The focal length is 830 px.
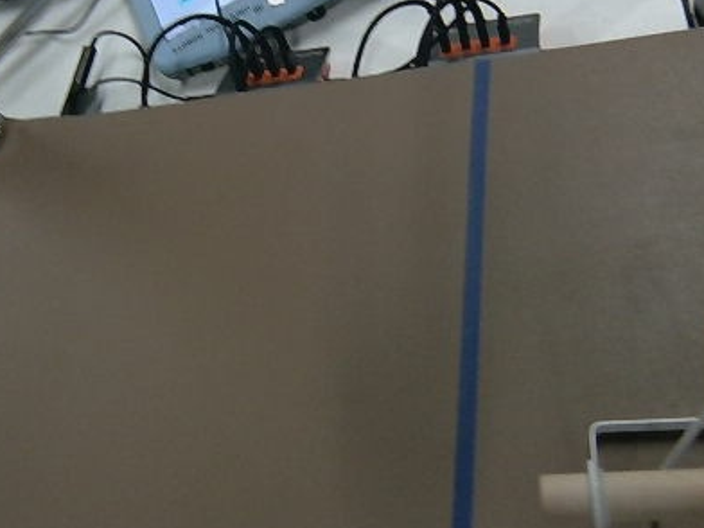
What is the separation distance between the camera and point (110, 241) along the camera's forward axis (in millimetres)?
562

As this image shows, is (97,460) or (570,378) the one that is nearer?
(570,378)

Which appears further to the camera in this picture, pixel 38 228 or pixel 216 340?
pixel 38 228

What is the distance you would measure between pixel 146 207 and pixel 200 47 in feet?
0.73

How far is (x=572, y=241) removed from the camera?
1.510 ft

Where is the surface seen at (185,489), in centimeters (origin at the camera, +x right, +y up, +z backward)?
(-9.3, -12.6, -46.2)

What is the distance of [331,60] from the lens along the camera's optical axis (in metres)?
0.71

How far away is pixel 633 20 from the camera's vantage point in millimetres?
639

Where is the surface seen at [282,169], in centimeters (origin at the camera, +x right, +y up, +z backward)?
(-4.6, 6.2, -54.5)

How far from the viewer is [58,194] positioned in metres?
0.60

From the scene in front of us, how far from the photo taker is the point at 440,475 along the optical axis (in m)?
0.42

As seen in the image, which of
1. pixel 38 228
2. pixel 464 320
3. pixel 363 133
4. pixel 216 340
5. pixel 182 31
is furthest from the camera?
pixel 182 31

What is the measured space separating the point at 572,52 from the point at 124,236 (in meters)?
0.31

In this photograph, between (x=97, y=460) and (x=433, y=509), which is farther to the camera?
(x=97, y=460)

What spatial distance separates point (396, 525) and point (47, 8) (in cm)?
66.6

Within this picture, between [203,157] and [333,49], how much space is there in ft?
0.66

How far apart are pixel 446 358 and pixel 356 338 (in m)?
0.05

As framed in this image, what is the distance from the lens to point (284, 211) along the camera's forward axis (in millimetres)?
529

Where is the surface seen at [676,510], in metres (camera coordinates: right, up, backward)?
(0.087, -0.066, -0.228)

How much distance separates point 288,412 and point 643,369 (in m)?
0.19

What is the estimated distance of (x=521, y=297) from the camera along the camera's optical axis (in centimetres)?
45.5

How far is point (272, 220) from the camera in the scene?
1.732 feet

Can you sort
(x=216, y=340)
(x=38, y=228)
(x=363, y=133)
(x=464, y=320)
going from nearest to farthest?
(x=464, y=320) < (x=216, y=340) < (x=363, y=133) < (x=38, y=228)
